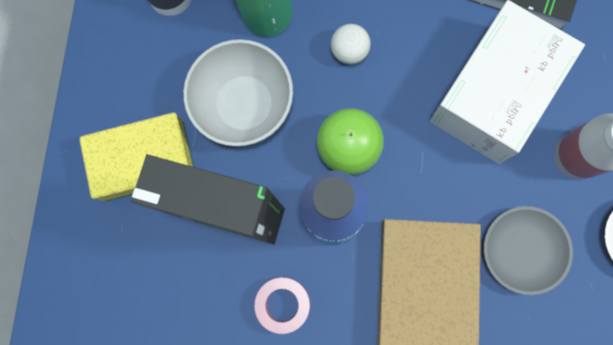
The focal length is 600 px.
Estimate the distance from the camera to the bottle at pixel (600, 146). 514 mm
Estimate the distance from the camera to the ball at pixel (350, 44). 588 mm
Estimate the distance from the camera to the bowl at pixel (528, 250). 584 mm
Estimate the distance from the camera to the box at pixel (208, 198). 440 mm
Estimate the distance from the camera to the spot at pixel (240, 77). 623 mm
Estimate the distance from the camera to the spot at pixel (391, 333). 551 mm
